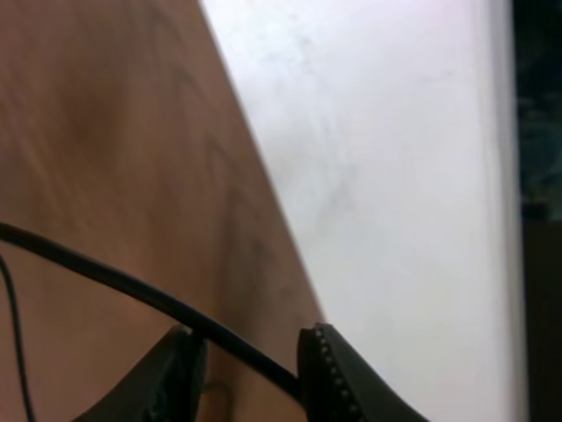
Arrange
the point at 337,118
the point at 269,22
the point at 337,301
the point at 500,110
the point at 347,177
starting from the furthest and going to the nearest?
the point at 337,301, the point at 347,177, the point at 337,118, the point at 269,22, the point at 500,110

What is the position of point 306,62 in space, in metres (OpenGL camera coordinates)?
(0.035, 0.210, -0.542)

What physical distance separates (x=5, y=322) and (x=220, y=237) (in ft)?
1.029

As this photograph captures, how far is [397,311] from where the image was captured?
0.767m

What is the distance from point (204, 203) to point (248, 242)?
0.127 metres

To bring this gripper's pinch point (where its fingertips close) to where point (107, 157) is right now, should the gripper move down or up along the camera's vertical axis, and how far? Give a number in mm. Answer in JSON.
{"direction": "up", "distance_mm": 97}

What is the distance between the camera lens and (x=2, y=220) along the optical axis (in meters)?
0.349

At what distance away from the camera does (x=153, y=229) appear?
49.8 cm

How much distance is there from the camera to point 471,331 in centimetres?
71.2

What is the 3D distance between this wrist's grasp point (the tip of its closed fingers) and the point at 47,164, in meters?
0.384

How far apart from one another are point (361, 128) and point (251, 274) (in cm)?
30.8

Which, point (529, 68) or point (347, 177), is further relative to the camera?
point (347, 177)

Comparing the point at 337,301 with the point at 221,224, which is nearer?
the point at 221,224

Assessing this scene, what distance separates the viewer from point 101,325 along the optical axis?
43.8cm

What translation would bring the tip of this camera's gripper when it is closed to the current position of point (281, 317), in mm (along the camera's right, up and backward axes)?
(8, -175, -659)

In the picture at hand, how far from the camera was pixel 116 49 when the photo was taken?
1.465ft

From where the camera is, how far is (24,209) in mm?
365

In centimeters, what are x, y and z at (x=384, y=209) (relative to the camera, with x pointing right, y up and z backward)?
(16.8, 0.3, -63.5)

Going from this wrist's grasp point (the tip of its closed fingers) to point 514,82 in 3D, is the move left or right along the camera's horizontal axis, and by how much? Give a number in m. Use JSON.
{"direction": "right", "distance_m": 0.285}

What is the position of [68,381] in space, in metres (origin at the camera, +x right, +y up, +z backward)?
(-0.238, -0.191, -0.406)

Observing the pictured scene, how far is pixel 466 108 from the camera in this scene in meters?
0.487

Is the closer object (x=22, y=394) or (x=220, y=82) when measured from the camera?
(x=22, y=394)

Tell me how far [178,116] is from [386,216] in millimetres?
366

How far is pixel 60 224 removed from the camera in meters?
0.396

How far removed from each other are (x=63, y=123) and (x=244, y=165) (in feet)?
1.010

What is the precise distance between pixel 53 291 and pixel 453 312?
0.643 meters

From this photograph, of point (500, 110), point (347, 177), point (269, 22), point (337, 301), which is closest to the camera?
point (500, 110)
